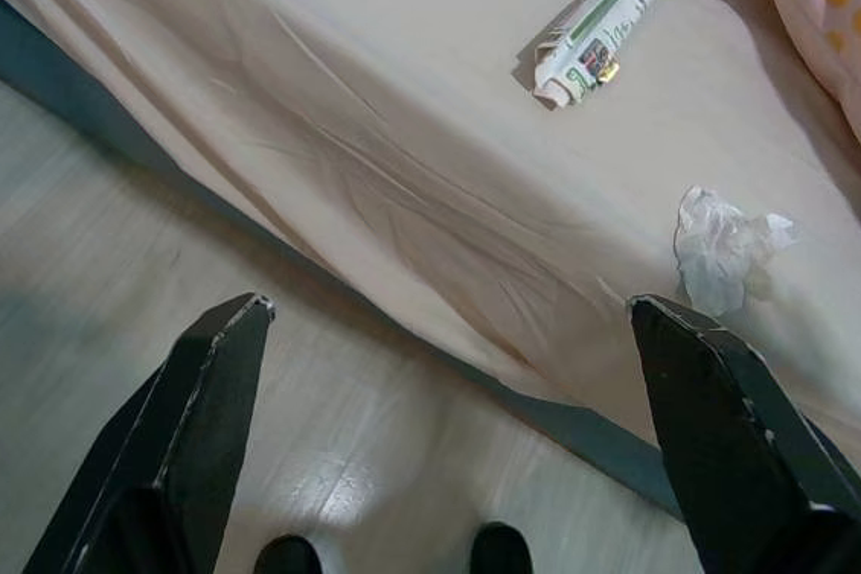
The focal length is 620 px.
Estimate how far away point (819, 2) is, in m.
0.40
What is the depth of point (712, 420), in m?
0.08
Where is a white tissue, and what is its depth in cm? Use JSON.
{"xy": [724, 245], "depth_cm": 35.5}
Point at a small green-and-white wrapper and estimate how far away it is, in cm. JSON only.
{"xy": [575, 60], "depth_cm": 38.0}
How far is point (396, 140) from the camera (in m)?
0.37
